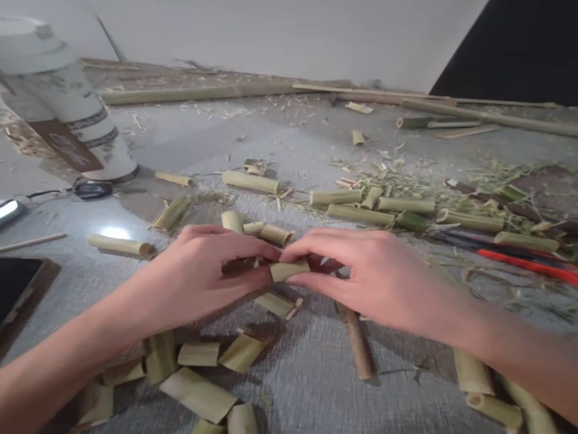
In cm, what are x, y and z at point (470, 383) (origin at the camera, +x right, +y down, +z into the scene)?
(14.1, 17.0, 17.7)

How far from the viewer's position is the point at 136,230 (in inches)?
11.46

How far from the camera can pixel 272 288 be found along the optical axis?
0.245 m

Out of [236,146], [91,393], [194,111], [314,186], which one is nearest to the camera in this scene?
[91,393]

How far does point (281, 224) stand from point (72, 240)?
0.229m

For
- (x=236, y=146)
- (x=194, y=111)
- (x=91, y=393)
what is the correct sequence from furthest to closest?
(x=194, y=111), (x=236, y=146), (x=91, y=393)

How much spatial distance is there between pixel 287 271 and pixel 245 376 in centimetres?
11.7

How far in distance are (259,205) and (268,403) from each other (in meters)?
0.260

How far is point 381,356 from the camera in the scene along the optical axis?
0.665ft

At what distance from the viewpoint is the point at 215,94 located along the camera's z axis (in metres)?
0.524

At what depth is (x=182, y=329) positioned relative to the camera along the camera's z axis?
0.214m

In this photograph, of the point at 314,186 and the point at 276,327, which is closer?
the point at 276,327

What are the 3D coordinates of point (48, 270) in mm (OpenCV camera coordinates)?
(-235, 71, 248)

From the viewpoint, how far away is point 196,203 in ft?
1.072

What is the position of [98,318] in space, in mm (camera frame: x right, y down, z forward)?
(-119, 84, 153)

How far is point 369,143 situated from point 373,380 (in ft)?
1.404

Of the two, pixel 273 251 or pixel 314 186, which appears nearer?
pixel 273 251

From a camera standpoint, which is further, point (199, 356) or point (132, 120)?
point (132, 120)

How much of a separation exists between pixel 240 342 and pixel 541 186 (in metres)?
0.494

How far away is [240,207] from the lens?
0.327 meters

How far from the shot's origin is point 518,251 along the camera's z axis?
0.909 feet

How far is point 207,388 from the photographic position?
167 millimetres

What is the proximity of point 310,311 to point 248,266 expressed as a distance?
0.276 feet
